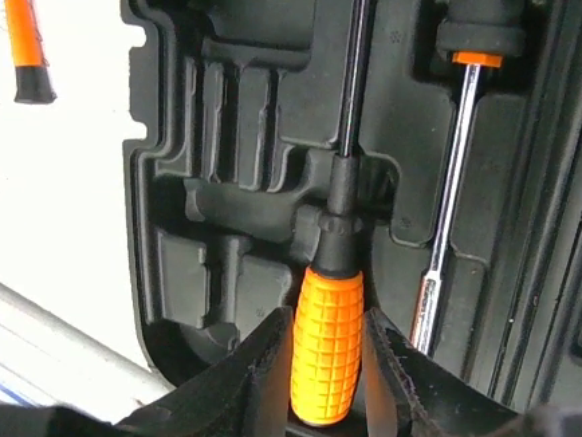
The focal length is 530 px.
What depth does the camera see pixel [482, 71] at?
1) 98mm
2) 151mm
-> 2)
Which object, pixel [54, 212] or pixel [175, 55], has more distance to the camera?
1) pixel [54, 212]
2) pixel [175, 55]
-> 1)
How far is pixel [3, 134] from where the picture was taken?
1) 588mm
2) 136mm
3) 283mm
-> 3)
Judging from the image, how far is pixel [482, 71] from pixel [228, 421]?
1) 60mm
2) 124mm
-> 2)
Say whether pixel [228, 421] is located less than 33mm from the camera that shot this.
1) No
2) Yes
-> 1)
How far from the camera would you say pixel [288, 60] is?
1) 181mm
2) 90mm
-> 1)
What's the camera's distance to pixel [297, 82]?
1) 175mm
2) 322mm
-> 1)
